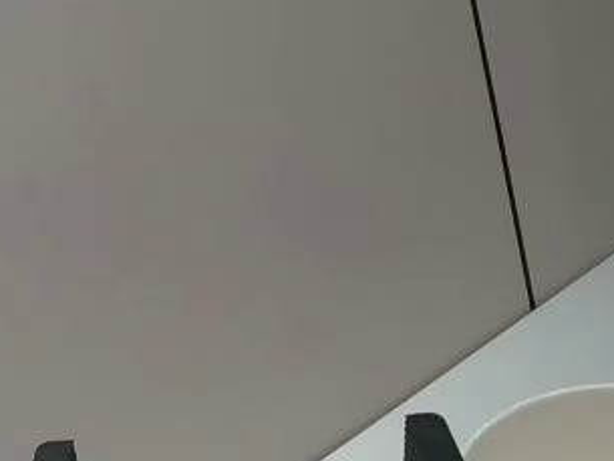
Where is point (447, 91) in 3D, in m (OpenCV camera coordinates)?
(0.079, -0.080, 0.463)

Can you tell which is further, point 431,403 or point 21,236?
point 431,403

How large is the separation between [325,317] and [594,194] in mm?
233

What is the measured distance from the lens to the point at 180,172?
368mm

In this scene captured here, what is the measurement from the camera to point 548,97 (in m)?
0.516

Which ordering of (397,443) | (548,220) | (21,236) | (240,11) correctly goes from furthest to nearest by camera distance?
(548,220)
(397,443)
(240,11)
(21,236)

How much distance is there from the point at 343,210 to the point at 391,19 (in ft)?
0.348

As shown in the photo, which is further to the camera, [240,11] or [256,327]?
[256,327]

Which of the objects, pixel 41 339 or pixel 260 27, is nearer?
pixel 41 339

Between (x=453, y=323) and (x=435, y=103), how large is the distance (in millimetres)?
134

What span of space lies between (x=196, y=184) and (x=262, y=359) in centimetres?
10.1

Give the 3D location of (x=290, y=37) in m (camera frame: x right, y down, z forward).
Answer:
(-0.008, -0.096, 0.394)

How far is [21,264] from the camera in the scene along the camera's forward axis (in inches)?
12.93

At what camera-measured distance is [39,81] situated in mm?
321

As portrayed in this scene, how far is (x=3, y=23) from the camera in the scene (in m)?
0.308

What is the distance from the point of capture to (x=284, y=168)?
0.403 meters

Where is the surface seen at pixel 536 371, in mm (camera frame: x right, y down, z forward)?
(130, 80, 476)

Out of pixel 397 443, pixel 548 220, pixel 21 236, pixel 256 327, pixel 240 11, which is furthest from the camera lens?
pixel 548 220

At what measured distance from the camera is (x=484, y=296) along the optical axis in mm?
509

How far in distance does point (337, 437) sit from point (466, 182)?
0.167 m

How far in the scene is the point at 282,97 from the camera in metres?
0.396

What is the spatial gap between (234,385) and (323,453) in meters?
0.077

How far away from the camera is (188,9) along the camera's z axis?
35.7cm
